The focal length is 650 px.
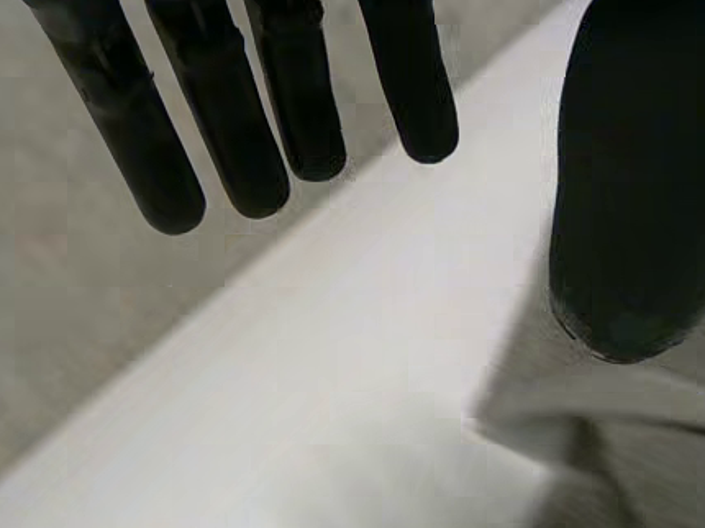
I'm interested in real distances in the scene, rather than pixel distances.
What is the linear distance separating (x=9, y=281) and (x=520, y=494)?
559 millimetres

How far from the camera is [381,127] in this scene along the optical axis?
76.6cm

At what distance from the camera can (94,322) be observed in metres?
0.68

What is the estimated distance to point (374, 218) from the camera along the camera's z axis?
0.61 meters

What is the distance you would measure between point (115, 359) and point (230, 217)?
0.19 metres

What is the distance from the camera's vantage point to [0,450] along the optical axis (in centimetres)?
66.1

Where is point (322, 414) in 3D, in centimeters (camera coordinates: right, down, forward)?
(-1.8, 9.1, 39.3)

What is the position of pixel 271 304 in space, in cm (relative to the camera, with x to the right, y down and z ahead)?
(-7.4, 3.7, 59.3)

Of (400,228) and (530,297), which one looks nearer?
(530,297)

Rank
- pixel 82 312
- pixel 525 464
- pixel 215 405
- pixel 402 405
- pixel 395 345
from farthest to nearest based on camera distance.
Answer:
pixel 82 312 → pixel 215 405 → pixel 395 345 → pixel 402 405 → pixel 525 464

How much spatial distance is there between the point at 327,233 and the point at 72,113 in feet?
0.89

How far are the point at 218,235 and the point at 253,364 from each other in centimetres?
24.0

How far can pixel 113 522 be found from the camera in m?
0.44

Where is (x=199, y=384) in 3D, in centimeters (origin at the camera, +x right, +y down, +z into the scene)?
(-12.8, 10.1, 54.6)

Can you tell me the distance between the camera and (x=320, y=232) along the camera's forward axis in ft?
2.22

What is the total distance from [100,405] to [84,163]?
0.792 feet

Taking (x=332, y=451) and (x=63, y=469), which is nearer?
(x=332, y=451)

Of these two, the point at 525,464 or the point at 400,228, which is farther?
the point at 400,228

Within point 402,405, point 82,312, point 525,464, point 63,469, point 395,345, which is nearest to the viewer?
point 525,464

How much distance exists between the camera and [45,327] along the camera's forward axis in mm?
658

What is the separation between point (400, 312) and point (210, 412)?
0.555 ft

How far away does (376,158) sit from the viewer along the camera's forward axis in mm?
762

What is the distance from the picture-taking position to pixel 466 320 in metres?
0.38
